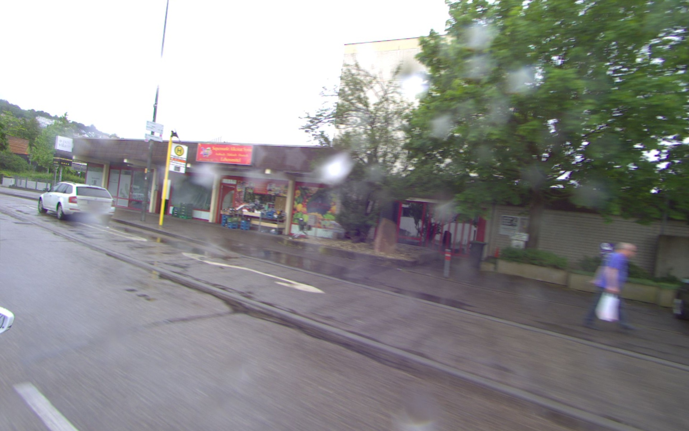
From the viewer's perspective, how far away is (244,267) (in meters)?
9.12

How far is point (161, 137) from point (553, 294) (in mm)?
16811

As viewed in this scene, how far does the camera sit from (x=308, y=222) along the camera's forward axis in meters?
16.3

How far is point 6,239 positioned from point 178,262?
4234 millimetres

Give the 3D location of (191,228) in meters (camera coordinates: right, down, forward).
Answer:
(-6.78, 0.14, 15.50)

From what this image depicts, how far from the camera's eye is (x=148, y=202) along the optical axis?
2271 centimetres

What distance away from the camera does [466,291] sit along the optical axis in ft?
31.0

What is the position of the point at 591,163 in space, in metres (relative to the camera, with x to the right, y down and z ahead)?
(6.80, -1.63, 9.80)

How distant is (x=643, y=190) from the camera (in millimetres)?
12943

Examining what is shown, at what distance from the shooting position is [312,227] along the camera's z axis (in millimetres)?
16468

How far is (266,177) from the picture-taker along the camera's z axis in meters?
19.1

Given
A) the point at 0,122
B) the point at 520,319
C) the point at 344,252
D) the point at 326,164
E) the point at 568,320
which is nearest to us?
the point at 520,319

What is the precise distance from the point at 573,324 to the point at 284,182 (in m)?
14.3

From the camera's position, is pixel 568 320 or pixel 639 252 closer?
pixel 568 320

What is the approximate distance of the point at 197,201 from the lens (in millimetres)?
21129

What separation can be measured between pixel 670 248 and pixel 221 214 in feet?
71.4

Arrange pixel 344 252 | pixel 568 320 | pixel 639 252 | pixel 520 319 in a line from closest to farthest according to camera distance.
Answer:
pixel 520 319 → pixel 568 320 → pixel 344 252 → pixel 639 252

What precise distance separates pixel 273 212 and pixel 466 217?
9.54 metres

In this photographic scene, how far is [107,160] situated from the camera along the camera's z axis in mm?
23708

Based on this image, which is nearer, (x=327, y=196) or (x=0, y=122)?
(x=327, y=196)

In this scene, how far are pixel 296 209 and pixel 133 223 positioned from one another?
7.22 meters

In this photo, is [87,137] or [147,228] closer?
[147,228]

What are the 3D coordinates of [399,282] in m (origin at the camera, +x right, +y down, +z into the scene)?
(1.45, 1.48, 9.54)
